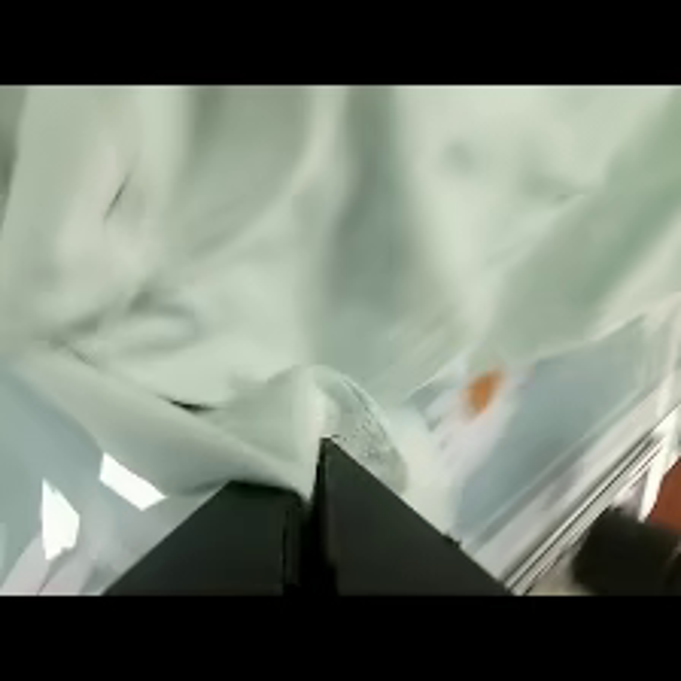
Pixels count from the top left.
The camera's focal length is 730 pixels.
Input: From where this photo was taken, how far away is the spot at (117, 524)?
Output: approximately 26.3 centimetres
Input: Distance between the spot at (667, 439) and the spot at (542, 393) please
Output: approximately 40.8 centimetres
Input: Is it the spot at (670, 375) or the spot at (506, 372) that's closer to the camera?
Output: the spot at (506, 372)
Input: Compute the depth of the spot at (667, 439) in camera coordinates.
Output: approximately 84.3 centimetres
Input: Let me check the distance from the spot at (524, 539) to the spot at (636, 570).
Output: approximately 12.5 centimetres
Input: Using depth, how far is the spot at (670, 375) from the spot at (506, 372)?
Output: approximately 40.2 centimetres
